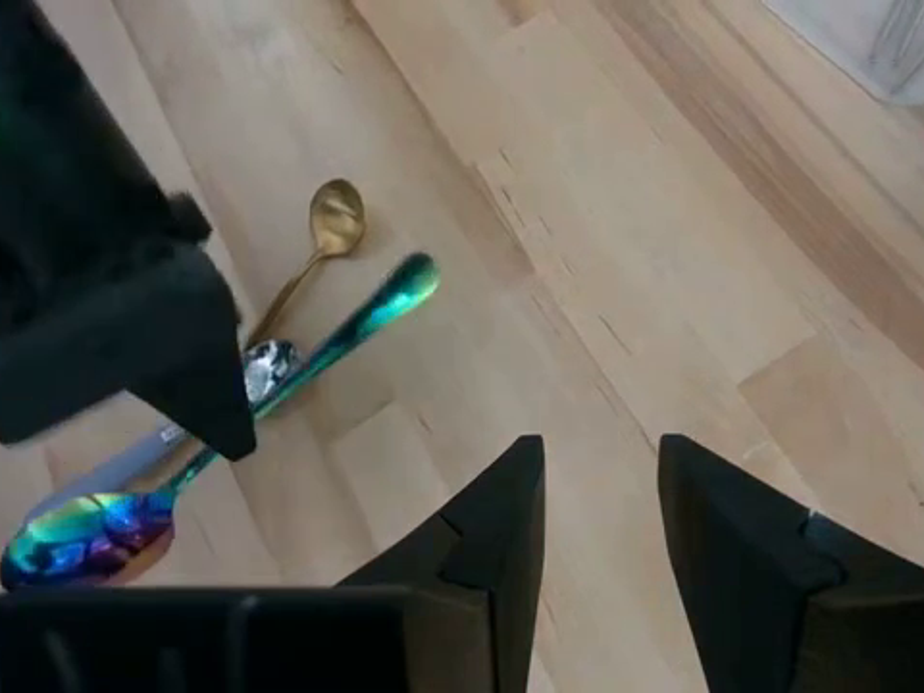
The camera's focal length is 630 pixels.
1. If someone wants the gripper to touch the gold spoon at 335,208, which way, left or right, should they move it in the camera's view?
left
2. In the camera's view, should the gripper head right or left to get from the gold spoon at 335,208 to the slim teal-handled utensil at 91,541?
left
3. If you index the photo as a matrix with rows counted from the top, does the gold spoon at 335,208 sit in a later row than the slim teal-handled utensil at 91,541?
no
4. With the camera turning rightward, would whatever is at the centre of the current view leave the shot later or earlier than the slim teal-handled utensil at 91,541?
later
